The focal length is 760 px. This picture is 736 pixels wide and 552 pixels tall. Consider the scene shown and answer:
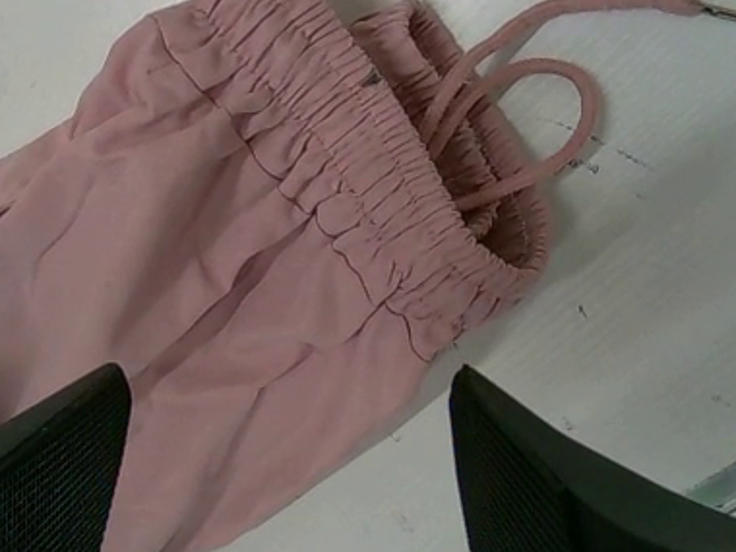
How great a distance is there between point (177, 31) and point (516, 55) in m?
0.11

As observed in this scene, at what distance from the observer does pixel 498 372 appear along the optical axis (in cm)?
30.7

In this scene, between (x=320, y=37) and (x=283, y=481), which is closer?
(x=320, y=37)

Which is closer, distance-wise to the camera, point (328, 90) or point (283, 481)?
point (328, 90)

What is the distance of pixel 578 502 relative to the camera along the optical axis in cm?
8.3

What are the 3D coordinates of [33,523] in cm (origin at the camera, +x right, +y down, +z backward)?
(-4.5, 3.3, -9.8)

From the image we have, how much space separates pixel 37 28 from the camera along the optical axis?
0.31 m

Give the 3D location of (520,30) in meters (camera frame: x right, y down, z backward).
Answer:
(0.049, -0.080, -0.251)

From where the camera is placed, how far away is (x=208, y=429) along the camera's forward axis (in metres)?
0.31

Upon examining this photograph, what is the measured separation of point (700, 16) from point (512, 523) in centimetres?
19.9

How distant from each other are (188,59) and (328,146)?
5.0cm

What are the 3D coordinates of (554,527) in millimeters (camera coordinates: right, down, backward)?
(21, 28, -86)

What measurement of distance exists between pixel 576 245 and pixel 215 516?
0.20m

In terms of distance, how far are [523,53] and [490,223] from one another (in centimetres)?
5.8

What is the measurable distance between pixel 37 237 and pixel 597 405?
0.743 feet

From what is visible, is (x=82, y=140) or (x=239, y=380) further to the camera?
(x=239, y=380)

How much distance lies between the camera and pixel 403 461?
0.34m

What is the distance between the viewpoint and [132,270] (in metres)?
0.27

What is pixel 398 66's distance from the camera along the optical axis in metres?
0.25

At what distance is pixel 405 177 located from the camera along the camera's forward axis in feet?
0.77

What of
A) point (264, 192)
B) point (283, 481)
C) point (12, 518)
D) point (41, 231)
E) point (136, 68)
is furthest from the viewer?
point (283, 481)

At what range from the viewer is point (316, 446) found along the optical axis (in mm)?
299

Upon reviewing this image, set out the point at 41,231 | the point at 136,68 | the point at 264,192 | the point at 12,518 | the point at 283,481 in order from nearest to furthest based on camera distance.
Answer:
the point at 12,518
the point at 136,68
the point at 264,192
the point at 41,231
the point at 283,481
